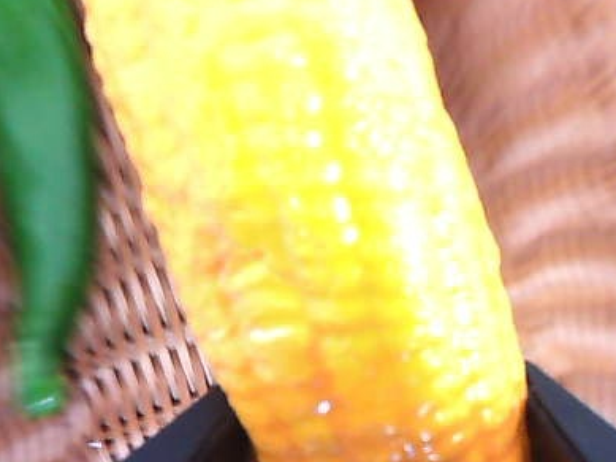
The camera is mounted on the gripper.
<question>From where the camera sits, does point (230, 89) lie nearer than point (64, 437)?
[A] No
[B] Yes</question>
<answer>B</answer>
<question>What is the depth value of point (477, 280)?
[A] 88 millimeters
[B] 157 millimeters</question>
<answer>A</answer>
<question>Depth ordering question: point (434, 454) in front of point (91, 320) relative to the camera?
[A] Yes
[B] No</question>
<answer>A</answer>
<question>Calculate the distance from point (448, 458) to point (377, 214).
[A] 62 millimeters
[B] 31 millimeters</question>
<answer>B</answer>
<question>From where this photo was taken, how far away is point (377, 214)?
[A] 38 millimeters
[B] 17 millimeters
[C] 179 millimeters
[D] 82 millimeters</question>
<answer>D</answer>
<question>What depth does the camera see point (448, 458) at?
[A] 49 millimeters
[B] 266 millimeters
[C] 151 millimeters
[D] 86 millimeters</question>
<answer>D</answer>
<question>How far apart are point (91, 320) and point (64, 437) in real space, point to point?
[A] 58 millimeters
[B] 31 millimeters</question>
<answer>B</answer>
